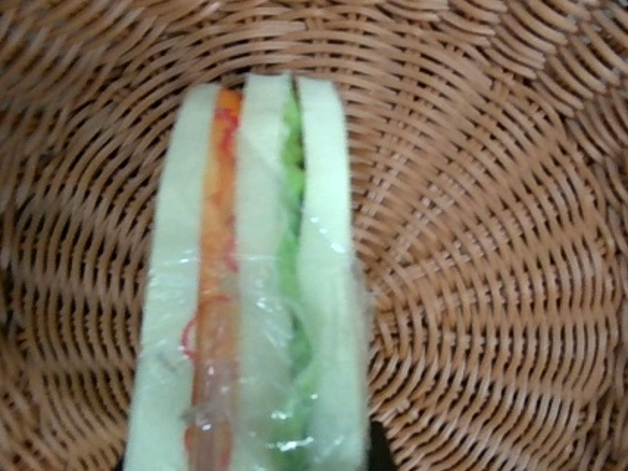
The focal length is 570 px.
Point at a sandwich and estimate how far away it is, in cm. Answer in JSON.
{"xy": [247, 446], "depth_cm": 11.7}
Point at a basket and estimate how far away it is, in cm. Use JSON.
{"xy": [577, 178], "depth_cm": 19.3}
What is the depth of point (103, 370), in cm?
20.3
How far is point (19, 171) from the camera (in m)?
0.190
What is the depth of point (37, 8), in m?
0.156
